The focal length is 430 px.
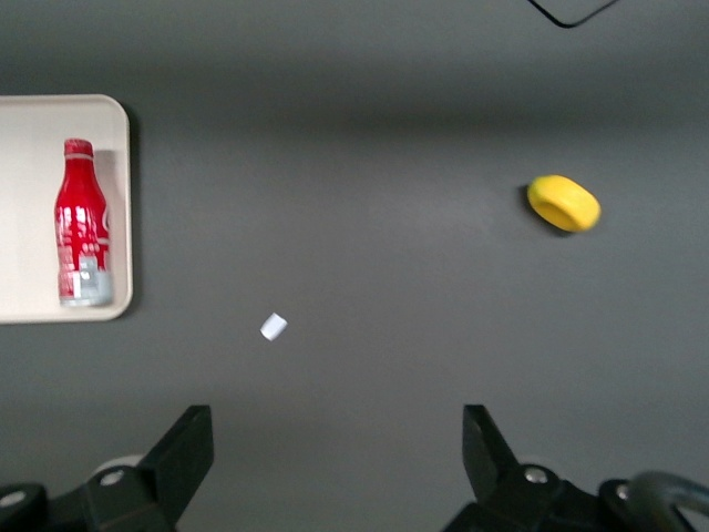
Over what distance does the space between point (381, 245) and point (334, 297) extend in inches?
3.38

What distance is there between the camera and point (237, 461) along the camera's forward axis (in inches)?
20.20

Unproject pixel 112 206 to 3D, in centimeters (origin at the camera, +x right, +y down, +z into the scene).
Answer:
(-30.0, -7.3, 51.4)

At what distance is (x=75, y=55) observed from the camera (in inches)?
20.64

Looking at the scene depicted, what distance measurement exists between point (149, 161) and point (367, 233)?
0.916ft

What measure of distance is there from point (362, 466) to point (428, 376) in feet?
0.444

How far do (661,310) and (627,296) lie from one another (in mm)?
47

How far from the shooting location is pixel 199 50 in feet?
1.719

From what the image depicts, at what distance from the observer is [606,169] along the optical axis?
0.523m

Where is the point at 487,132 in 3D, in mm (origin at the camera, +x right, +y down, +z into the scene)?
(158, -165, 523)

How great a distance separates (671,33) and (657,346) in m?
0.390

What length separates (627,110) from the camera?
52.5 centimetres

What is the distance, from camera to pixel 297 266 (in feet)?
1.703

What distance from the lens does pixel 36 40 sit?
52.4 cm

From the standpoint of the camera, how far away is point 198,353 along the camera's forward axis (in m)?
0.511

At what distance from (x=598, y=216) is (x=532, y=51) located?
8.70 inches

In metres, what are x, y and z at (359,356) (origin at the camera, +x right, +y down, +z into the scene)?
(0.000, 0.109, 0.519)

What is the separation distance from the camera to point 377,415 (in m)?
0.518
